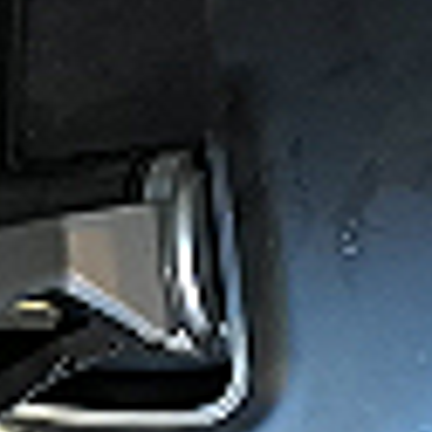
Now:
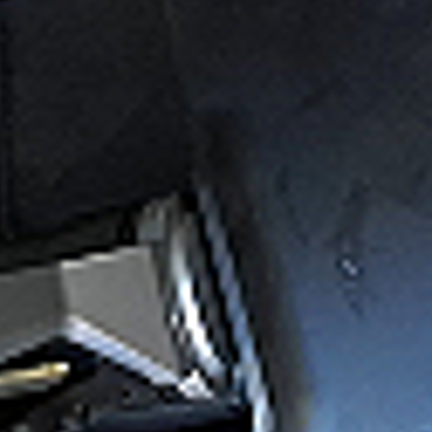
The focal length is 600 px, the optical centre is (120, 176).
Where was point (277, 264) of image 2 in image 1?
[278, 230]
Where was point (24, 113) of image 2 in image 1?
[41, 40]
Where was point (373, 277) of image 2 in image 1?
[371, 257]
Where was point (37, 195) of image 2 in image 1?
[46, 127]
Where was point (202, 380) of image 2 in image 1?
[188, 338]
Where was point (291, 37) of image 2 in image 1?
[329, 0]
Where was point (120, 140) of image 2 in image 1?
[136, 82]
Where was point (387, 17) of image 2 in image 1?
out of view
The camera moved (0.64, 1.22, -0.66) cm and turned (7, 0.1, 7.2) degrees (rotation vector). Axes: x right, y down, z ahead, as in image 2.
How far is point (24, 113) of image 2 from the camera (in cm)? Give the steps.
Same point in image 1: (41, 40)
Lens distortion: small
With the camera's turn undone = (41, 40) rotated by (-7, -0.1, -7.2) degrees = (30, 126)
Shift in y = 126 - 113 = 13 px
Pixels from centre = 126 - 176 = -50 px
Depth = (focal length · move down - pixels from centre · move ahead) / shift = (600 · 1.22 - (-50) · (-0.66)) / 13 = (732 - 33) / 13 = 699 / 13 = 53.8 cm
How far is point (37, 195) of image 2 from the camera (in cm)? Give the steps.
Same point in image 1: (46, 127)
Lens distortion: small
With the camera's turn undone = (46, 127) rotated by (-7, -0.1, -7.2) degrees = (44, 210)
Shift in y = 210 - 195 = 15 px
Pixels from centre = 210 - 176 = 34 px
Depth = (focal length · move down - pixels from centre · move ahead) / shift = (600 · 1.22 - 34 · (-0.66)) / 15 = (732 - (-22.44)) / 15 = 754.44 / 15 = 50.3 cm
